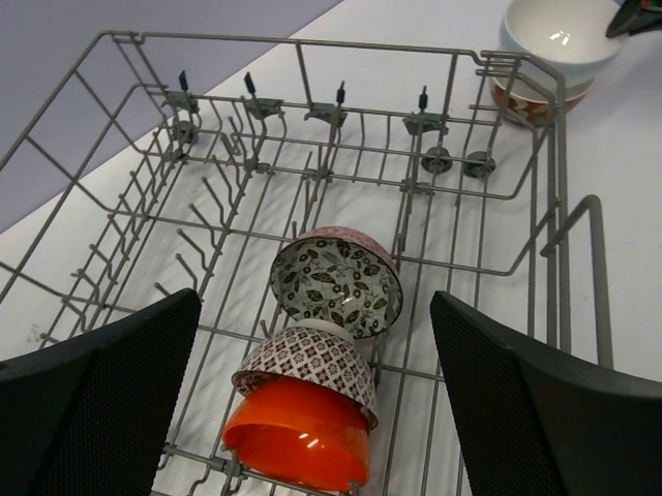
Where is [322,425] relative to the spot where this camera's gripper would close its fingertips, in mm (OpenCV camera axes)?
(1, 98, 119)

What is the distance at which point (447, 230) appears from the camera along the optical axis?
1.462 ft

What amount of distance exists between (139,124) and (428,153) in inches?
15.09

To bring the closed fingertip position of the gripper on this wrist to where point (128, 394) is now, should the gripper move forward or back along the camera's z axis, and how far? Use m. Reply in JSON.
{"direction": "back", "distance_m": 0.051}

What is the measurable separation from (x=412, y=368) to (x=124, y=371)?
319 mm

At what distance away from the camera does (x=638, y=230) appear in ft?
1.371

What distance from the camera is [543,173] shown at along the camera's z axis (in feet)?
1.528

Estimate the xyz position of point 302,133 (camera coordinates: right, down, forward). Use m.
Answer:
(-0.036, -0.155, 0.538)

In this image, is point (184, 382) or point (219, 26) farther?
point (219, 26)

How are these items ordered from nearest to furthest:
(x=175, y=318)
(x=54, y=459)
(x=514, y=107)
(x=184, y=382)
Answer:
(x=54, y=459)
(x=175, y=318)
(x=184, y=382)
(x=514, y=107)

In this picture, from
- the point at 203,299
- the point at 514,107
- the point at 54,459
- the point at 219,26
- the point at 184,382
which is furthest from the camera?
the point at 219,26

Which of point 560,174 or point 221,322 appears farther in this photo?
point 221,322

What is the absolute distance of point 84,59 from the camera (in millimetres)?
463

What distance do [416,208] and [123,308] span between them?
33.8 centimetres

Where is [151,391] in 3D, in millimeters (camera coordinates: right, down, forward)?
(-49, 38, 110)

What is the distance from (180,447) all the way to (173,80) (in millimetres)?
464

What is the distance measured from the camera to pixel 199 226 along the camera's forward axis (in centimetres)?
46.2

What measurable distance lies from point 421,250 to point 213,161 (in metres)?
0.273

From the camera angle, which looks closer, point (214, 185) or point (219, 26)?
point (214, 185)

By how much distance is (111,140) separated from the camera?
53.1cm

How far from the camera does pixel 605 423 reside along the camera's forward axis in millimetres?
55

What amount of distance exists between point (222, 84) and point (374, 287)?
41.6 centimetres

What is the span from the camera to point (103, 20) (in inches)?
17.93

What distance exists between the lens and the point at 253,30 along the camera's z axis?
1.942ft

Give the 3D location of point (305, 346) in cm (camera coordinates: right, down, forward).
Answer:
(-1.7, 6.9, 29.0)

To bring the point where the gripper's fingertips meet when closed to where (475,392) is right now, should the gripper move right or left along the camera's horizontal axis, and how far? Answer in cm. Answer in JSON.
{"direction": "right", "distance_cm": 4.4}

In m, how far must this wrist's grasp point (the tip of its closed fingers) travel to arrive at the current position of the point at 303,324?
0.183
